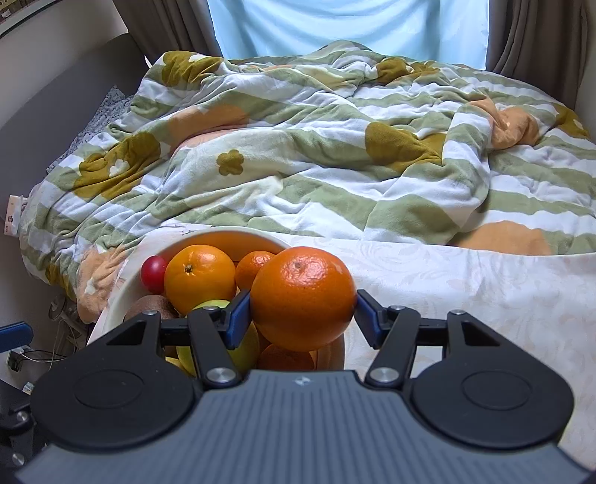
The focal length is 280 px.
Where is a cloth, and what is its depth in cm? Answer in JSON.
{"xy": [344, 140], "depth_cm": 54.3}
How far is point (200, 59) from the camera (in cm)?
75.0
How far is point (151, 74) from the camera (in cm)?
77.2
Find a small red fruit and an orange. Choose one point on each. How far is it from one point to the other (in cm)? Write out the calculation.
Small red fruit: at (154, 267), depth ≈ 19.8 cm
Orange: at (303, 295), depth ≈ 11.3 cm
Difference across the image ≈ 11.8 cm
Depth difference = 19.8 - 11.3 = 8.5 cm
Distance = sqrt(difference across the image^2 + depth difference^2) = sqrt(11.8^2 + 8.5^2) = 14.5 cm
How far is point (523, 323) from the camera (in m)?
0.153
